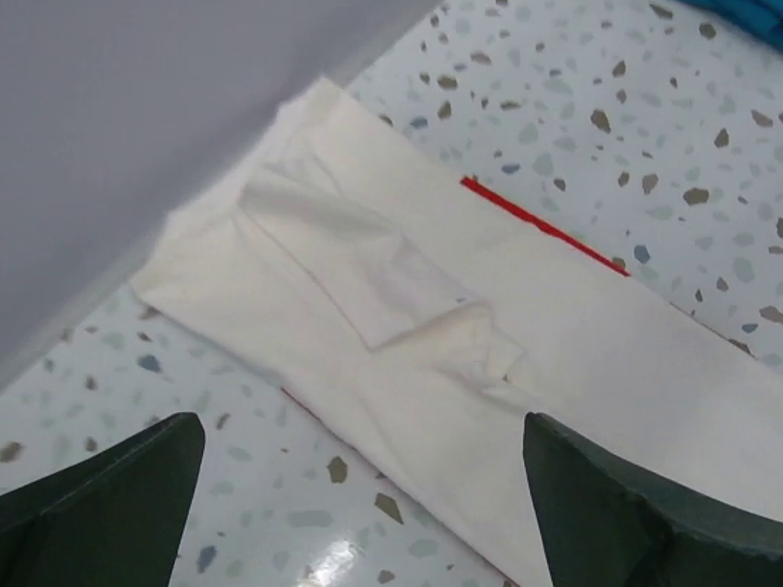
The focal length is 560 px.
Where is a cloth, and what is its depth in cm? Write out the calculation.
Position in the image: (418, 314)
Edge pixels: (421, 503), (581, 254)
Size in pixels = sqrt((581 - 421)^2 + (503 - 254)^2) = 296 px
True size: about 22.6 cm
Depth = focal length * true size / size in pixels = 560 * 22.6 / 296 = 42.8 cm
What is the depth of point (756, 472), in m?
0.378
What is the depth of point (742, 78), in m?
0.476
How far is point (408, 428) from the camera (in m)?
0.403
